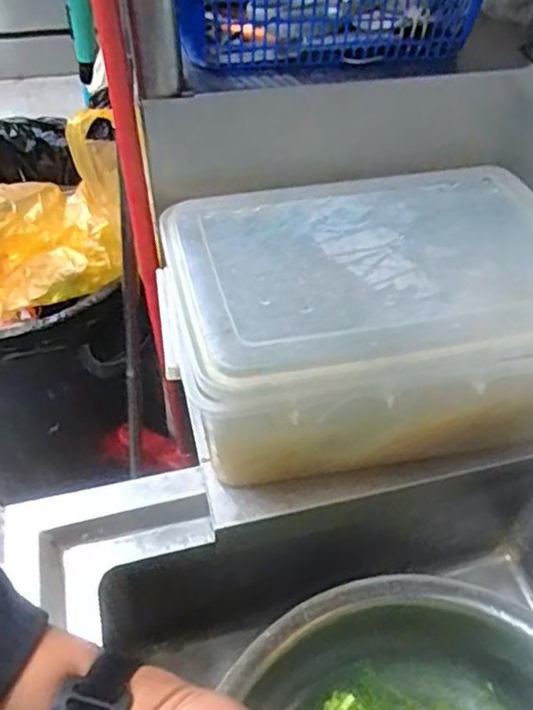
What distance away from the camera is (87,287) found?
3.054 feet

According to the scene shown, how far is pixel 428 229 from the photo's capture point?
27.29 inches

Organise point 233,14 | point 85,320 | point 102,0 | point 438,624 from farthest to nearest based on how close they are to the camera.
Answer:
point 85,320 > point 438,624 > point 233,14 > point 102,0

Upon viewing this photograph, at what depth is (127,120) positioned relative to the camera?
0.73 metres

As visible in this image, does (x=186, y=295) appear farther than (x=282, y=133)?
No

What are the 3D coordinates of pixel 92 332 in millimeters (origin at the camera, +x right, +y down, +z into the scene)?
(-240, -32, 920)

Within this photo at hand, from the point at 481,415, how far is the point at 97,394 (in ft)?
1.97

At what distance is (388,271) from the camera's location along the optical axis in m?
0.64

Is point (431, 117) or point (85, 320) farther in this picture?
point (85, 320)

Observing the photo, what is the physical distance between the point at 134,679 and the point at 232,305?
1.072 ft

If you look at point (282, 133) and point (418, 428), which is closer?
point (418, 428)

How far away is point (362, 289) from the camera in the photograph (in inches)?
24.29

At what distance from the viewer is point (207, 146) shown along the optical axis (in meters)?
0.71

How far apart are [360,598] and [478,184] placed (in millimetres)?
488

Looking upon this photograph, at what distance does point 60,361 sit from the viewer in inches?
37.18

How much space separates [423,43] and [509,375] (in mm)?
365

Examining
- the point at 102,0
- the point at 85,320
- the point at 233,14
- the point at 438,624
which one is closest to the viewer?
the point at 102,0

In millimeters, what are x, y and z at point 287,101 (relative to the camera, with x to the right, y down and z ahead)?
(21, -264, 672)

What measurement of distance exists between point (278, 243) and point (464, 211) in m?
0.22

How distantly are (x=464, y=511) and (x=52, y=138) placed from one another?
2.978 feet

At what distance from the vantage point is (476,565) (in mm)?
881

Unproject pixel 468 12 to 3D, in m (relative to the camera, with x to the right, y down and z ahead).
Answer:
(0.210, -0.356, 0.661)

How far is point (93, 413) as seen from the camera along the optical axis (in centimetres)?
103.9
